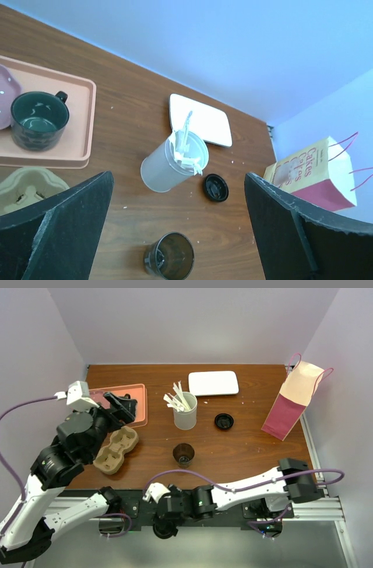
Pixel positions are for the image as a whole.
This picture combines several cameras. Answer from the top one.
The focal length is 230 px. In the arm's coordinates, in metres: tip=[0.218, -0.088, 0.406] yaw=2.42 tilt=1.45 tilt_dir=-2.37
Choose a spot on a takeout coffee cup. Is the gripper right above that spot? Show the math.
Takeout coffee cup: at (170, 256)
Going straight down, the gripper lands at: (69, 252)
Offset right in the image ≈ 0.206 m
Offset up in the image ≈ 0.003 m
Image right, in the arm's axes = (cos(yaw), sin(yaw)) = (cos(2.42), sin(2.42)) = (-0.751, 0.661)
Image up, in the arm's axes = (-sin(yaw), cos(yaw)) = (-0.661, -0.751)
Move = offset right × image right + offset up × image up = 0.206 × (-0.751, 0.661) + 0.003 × (-0.661, -0.751) = (-0.157, 0.134) m
Target = tip + move = (0.218, -0.088) + (-0.157, 0.134) = (0.061, 0.046) m
Distance to move = √((-0.157)² + 0.134²) = 0.206 m
Lined up (within 0.02 m)? 0.206 ≥ 0.02, so no
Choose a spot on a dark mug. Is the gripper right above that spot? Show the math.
Dark mug: at (38, 119)
Going straight down, the gripper lands at: (69, 252)
Offset right in the image ≈ -0.128 m
Offset up in the image ≈ 0.226 m
Image right, in the arm's axes = (cos(yaw), sin(yaw)) = (cos(2.42), sin(2.42)) = (-0.751, 0.661)
Image up, in the arm's axes = (-sin(yaw), cos(yaw)) = (-0.661, -0.751)
Move = offset right × image right + offset up × image up = -0.128 × (-0.751, 0.661) + 0.226 × (-0.661, -0.751) = (-0.053, -0.254) m
Target = tip + move = (0.218, -0.088) + (-0.053, -0.254) = (0.165, -0.342) m
Distance to move = √((-0.053)² + (-0.254)²) = 0.259 m
Lined up (within 0.02 m)? 0.259 ≥ 0.02, so no
